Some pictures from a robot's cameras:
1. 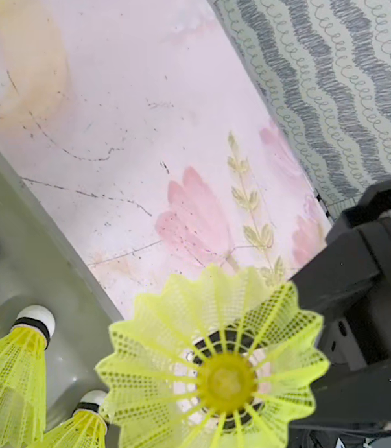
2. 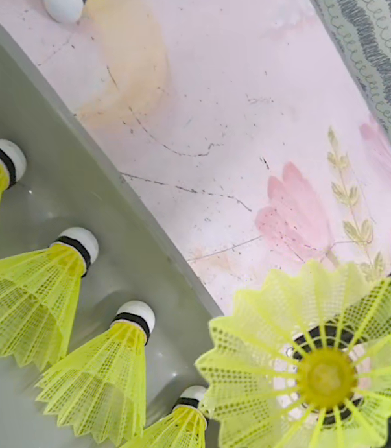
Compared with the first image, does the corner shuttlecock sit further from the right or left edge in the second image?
left
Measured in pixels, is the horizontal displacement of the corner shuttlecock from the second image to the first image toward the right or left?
left
